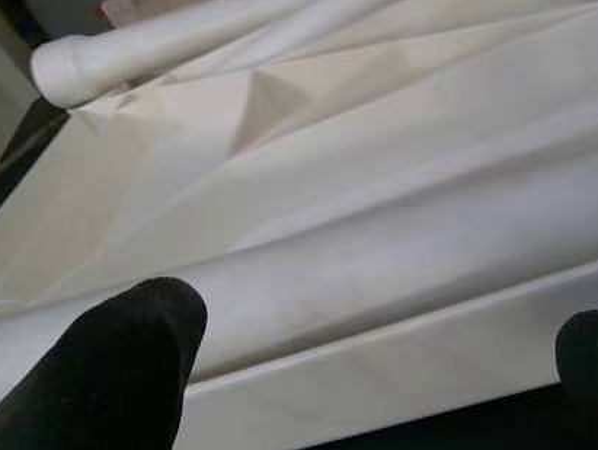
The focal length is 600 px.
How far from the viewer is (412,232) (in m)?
0.143

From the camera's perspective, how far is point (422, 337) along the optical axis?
0.470 ft

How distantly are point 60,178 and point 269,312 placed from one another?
266mm

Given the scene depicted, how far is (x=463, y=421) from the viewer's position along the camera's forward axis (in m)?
0.164

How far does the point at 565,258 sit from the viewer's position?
13.1 centimetres

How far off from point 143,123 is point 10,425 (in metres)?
0.354

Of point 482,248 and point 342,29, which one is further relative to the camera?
point 342,29

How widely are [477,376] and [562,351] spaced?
55mm

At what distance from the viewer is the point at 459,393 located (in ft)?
0.514

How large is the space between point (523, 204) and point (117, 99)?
0.340m

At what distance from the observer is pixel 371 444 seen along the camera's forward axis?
0.580ft

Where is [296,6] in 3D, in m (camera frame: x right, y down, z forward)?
(-0.002, -0.134, 0.368)

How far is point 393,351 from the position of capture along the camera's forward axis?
0.147 m

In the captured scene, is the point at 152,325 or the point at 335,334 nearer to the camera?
the point at 152,325

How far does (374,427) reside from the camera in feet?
0.553

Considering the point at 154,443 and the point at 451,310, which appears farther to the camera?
the point at 451,310

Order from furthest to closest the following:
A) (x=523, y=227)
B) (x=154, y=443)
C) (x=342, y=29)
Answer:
1. (x=342, y=29)
2. (x=523, y=227)
3. (x=154, y=443)

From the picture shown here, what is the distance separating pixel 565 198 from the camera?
13.3 cm

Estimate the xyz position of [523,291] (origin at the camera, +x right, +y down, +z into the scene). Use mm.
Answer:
(51, 15, 131)

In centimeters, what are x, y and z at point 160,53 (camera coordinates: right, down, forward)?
(-9.4, -11.7, 41.4)

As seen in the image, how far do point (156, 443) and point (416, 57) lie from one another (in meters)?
0.250

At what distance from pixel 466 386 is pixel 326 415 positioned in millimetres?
40

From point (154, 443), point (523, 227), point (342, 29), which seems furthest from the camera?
point (342, 29)
